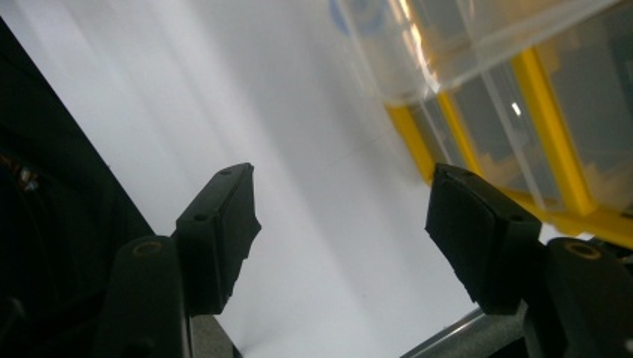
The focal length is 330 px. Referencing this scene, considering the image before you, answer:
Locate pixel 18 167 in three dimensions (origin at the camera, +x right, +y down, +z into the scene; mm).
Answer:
(-360, -13, 390)

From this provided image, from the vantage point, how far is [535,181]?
0.22 metres

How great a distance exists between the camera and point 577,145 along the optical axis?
187 millimetres

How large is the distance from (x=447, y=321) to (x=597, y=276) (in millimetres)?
452

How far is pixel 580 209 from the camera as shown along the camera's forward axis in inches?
7.93

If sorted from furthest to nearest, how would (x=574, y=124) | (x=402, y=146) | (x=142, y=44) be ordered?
(x=402, y=146), (x=142, y=44), (x=574, y=124)

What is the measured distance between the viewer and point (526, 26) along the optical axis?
0.17 m

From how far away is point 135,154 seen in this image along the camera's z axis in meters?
0.36

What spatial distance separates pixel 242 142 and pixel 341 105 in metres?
0.12

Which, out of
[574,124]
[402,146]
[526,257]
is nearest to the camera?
[526,257]

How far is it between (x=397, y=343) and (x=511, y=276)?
432 mm

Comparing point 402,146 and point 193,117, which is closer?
point 193,117

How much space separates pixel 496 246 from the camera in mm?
75

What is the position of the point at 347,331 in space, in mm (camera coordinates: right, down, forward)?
(42, 206, 435)

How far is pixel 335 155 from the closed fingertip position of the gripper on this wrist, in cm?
28.3

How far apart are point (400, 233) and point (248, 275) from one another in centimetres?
20.1

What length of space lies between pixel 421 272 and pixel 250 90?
1.051ft

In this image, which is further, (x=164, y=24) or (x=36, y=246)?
(x=36, y=246)

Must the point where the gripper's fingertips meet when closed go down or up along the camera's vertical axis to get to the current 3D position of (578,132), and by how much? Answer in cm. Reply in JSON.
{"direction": "up", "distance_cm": 3.3}

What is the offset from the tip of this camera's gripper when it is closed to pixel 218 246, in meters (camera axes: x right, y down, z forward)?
(-0.032, 0.010, -0.036)

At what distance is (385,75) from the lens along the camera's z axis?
36.5cm

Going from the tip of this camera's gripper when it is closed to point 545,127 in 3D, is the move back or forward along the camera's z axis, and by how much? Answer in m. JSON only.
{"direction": "forward", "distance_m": 0.079}

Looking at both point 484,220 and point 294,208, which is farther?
point 294,208

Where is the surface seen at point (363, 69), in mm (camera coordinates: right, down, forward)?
(56, -129, 381)

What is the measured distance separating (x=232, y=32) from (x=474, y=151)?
0.909ft

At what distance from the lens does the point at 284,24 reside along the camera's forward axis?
0.36 m

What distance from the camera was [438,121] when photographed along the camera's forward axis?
11.73 inches
